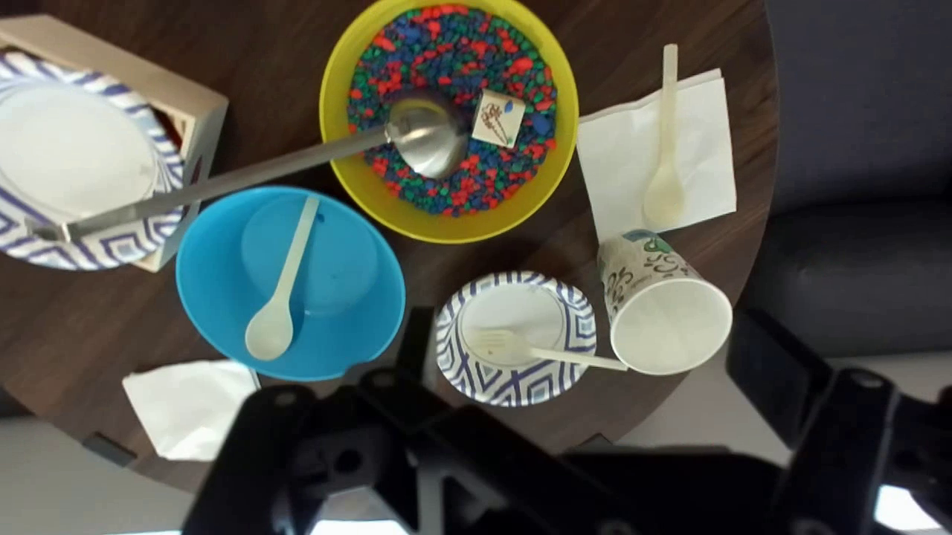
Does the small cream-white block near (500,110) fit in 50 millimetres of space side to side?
Yes
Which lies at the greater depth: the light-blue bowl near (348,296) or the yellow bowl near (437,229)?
The light-blue bowl
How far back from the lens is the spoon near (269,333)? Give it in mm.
Approximately 474 millimetres
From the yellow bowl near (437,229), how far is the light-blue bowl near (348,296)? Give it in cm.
Approximately 13 centimetres
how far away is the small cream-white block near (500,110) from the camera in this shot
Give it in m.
Approximately 0.37 metres
